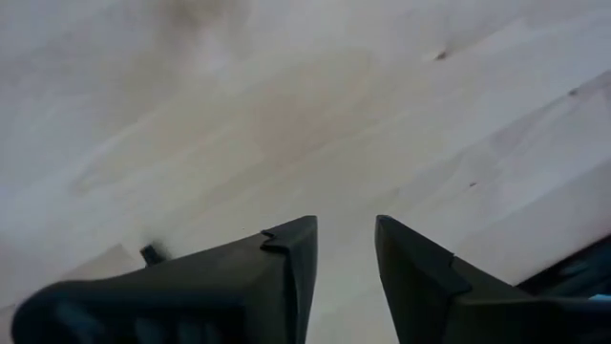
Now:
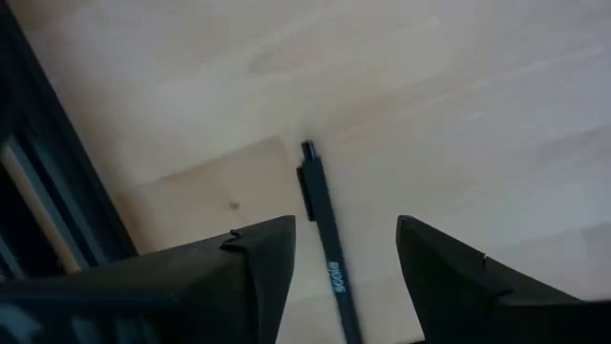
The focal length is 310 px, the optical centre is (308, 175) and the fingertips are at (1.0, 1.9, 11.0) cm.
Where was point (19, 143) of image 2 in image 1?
out of view
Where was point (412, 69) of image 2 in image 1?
[233, 161]
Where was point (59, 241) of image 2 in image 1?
out of view
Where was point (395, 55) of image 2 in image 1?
[213, 152]
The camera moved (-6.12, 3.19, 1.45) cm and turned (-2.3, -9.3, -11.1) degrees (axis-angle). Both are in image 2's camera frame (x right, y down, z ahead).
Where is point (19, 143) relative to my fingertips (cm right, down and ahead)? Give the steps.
Same point in image 1: out of view, so can't triangulate
Depth by eye ≈ 14.9 cm
Right of the camera ≈ -14.1 cm
Down from the camera ≈ -1.5 cm
From the fingertips = (right, down, depth) - fingertips = (-14.1, -1.5, 14.9) - (1.0, 1.9, 11.0) = (-15.1, -3.4, 3.9) cm
Is that point where the fingertips would close? no
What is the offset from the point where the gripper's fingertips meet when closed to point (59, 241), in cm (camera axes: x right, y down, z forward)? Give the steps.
Same point in image 1: out of view, so can't triangulate
Depth by eye ≈ 16.7 cm
Right of the camera ≈ -13.6 cm
Down from the camera ≈ 3.6 cm
From the fingertips = (right, down, depth) - fingertips = (-13.6, 3.6, 16.7) - (1.0, 1.9, 11.0) = (-14.6, 1.7, 5.7) cm
Is that point where the fingertips would close? no
